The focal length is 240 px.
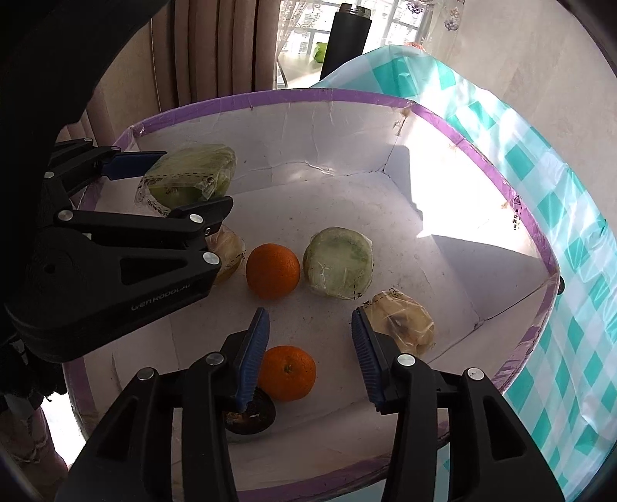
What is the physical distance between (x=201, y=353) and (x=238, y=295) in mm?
59

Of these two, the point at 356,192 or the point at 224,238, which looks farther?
the point at 356,192

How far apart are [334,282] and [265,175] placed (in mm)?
148

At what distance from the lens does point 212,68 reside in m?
0.47

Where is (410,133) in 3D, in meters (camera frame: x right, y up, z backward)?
(0.119, 0.146, -0.238)

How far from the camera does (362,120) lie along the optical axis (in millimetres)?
227

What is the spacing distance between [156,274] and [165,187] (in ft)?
0.22

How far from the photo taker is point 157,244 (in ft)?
0.27

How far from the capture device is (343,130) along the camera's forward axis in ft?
0.76

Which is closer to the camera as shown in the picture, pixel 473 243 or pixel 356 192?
pixel 473 243

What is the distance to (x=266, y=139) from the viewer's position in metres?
0.21

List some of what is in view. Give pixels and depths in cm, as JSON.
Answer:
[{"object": "wrapped yellowish fruit", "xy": [401, 323], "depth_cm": 16.5}, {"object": "orange", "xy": [287, 373], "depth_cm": 14.0}, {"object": "white box", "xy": [270, 97], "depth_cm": 17.8}]

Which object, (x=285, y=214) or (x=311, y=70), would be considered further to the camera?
(x=311, y=70)

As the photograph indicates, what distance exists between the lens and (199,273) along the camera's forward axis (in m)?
0.08

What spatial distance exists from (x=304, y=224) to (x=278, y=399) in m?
0.17

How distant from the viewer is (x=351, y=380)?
16.9cm

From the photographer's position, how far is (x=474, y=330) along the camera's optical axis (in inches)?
7.67

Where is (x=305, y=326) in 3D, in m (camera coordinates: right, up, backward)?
(-0.004, -0.057, -0.189)
